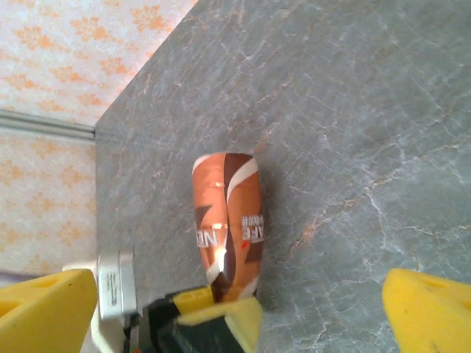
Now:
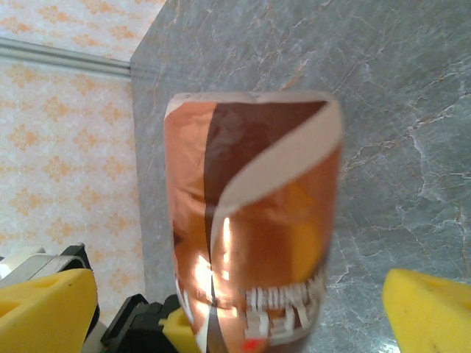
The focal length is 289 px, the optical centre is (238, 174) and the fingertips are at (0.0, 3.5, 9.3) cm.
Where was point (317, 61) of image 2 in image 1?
[281, 131]
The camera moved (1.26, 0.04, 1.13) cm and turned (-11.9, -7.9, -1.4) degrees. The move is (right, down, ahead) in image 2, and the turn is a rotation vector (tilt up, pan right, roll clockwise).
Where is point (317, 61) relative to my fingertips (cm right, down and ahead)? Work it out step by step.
Match in image 1: (281, 131)
Lens distortion: small, but there's too little parallax to triangulate reliably
Estimated depth ≈ 24.2 cm
Right of the camera = (x − centre x) × depth ÷ focal length = (317 − 238) × 24.2 ÷ 289 = 6.6 cm
Down from the camera = (y − centre y) × depth ÷ focal length = (61 − 174) × 24.2 ÷ 289 = -9.5 cm
From the fingertips = (right, down, depth) − fingertips = (6.6, -9.5, 24.2) − (0.0, 3.5, 9.3) = (6.6, -13.0, 14.9) cm
Would closing now pinch that exact spot? no
